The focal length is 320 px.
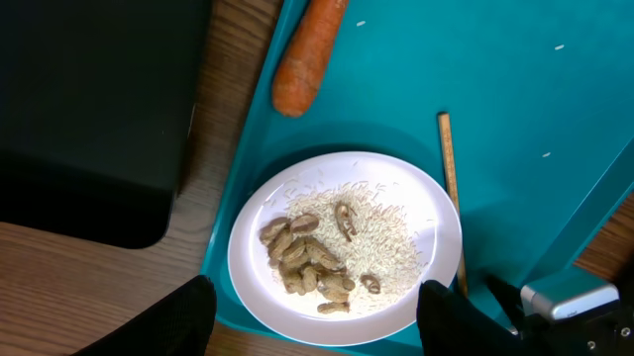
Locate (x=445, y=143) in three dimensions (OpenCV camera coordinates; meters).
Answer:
(0.095, -0.026, 0.239)

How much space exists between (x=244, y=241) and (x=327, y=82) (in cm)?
13.4

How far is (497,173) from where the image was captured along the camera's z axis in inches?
10.06

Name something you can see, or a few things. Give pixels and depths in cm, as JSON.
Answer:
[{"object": "carrot", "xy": [308, 54], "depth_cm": 18.9}]

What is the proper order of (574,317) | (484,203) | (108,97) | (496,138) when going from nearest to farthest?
(574,317)
(108,97)
(496,138)
(484,203)

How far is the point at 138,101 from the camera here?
0.215m

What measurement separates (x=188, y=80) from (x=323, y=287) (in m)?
0.179

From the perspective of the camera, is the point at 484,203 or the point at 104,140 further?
the point at 484,203

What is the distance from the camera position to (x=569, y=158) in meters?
0.256

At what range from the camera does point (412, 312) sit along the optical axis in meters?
0.288

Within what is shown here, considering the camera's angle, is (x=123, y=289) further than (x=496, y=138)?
Yes

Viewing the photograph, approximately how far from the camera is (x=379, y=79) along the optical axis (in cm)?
22.1

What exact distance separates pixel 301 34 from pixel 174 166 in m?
0.131

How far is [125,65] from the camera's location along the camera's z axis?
0.676ft

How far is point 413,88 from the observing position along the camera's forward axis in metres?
0.224

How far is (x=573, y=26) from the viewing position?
216 millimetres

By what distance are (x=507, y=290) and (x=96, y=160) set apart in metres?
0.344

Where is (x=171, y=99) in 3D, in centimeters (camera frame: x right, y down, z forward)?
(-9.9, -5.4, 21.7)
